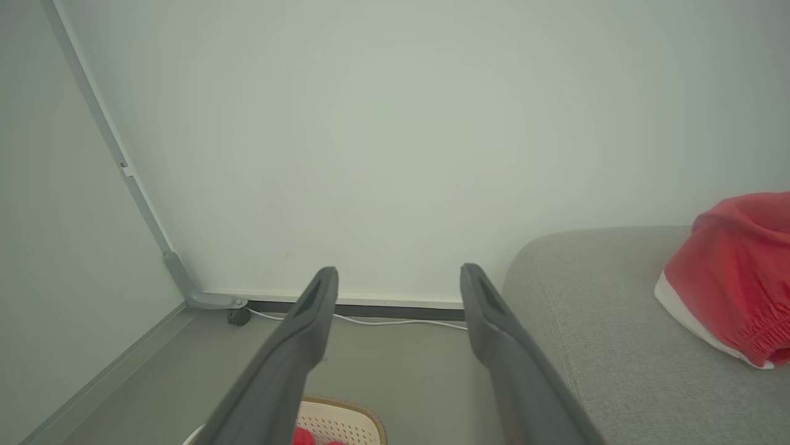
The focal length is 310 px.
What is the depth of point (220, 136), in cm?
72.9
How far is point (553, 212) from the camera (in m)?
0.668
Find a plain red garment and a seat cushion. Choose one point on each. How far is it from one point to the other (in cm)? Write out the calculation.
Plain red garment: pixel (728, 269), depth ≈ 25.0 cm
Seat cushion: pixel (665, 391), depth ≈ 24.6 cm
Gap across the image ≈ 11.8 cm
Depth gap = 25.0 − 24.6 = 0.4 cm
Total distance = √(gap across the image² + depth gap²) = √(11.8² + 0.4²) = 11.8 cm
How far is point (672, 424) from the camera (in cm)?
22.4
